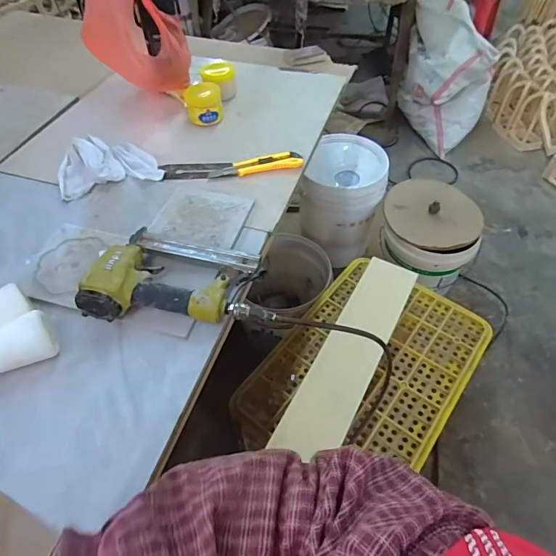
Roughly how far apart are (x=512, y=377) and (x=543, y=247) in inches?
23.06

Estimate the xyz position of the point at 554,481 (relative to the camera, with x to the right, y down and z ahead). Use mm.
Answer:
(716, 528, 1050)

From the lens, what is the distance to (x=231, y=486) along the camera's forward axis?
8.93 inches

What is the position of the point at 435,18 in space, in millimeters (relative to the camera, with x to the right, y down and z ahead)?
(699, -1154, 1801)

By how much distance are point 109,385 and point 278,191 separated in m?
0.44

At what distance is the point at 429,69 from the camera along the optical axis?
1.79 m

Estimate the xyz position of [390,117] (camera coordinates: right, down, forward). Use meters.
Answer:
(0.581, -0.828, 2.085)

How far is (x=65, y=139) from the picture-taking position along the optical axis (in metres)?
0.89

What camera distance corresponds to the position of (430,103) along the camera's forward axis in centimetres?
184.7

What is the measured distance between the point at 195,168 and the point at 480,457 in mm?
1055

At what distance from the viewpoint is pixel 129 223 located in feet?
2.31

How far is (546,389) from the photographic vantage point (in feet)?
4.04

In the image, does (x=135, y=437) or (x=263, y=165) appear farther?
(x=263, y=165)

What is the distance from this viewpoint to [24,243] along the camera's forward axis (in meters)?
0.69

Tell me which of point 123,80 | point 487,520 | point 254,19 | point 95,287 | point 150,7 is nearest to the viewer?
point 487,520

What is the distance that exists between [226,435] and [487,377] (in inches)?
32.04

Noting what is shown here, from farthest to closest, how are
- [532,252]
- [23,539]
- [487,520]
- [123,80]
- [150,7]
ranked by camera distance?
1. [532,252]
2. [123,80]
3. [150,7]
4. [23,539]
5. [487,520]

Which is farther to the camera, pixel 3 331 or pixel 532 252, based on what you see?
pixel 532 252

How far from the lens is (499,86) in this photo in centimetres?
209.3

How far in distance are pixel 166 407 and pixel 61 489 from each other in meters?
0.14

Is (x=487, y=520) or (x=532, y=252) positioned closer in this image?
(x=487, y=520)

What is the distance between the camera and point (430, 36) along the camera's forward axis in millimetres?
1846

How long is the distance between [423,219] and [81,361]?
1083 millimetres
